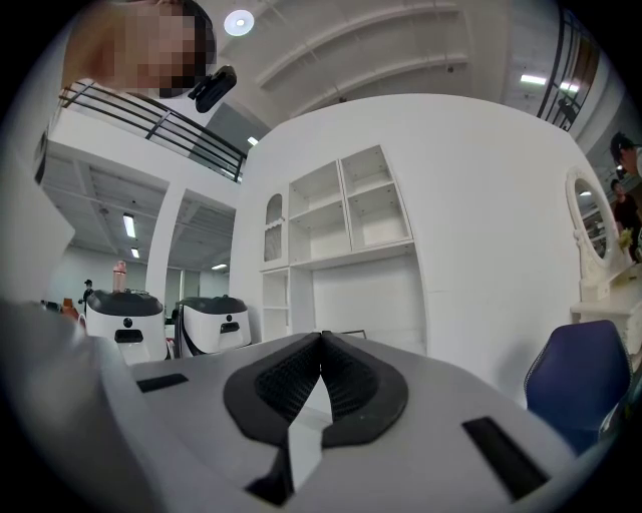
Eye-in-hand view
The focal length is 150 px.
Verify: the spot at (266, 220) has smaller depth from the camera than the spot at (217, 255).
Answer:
yes
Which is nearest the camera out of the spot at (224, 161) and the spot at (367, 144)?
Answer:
the spot at (367, 144)
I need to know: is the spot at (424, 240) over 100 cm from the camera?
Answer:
no
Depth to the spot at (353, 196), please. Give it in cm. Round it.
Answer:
76 cm
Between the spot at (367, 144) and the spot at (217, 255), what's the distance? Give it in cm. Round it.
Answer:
470 cm
